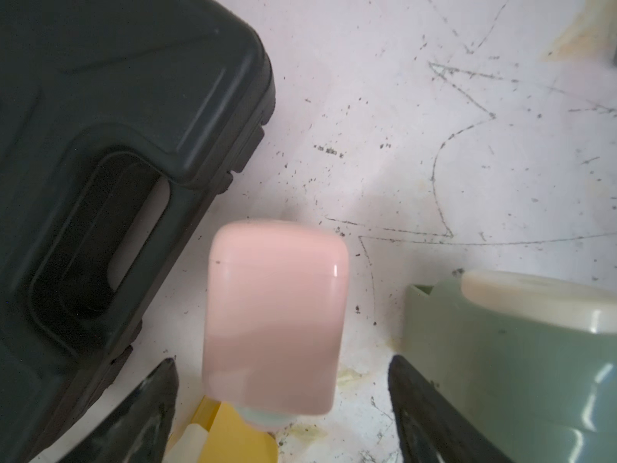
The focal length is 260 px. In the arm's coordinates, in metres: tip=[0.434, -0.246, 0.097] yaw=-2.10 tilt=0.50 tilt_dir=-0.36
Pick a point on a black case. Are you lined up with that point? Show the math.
Black case: pixel (76, 100)
Going straight down, the gripper lands at: (283, 371)
Offset right in the picture ≈ -0.087 m
Offset up in the picture ≈ 0.100 m
Picture right, in the arm's axes = (cos(yaw), sin(yaw)) = (cos(-2.10), sin(-2.10)) = (-0.505, -0.863)
Picture up, in the arm's axes = (-sin(yaw), cos(yaw)) = (0.863, -0.505)
Move = offset right × picture right + offset up × picture up = -0.087 × (-0.505, -0.863) + 0.100 × (0.863, -0.505) = (0.130, 0.025) m
Goal = tip + move = (0.434, -0.246) + (0.130, 0.025) = (0.564, -0.221) m
Length of the move = √(0.130² + 0.025²) = 0.132 m
Lined up (within 0.02 m)? 0.132 ≥ 0.02, so no
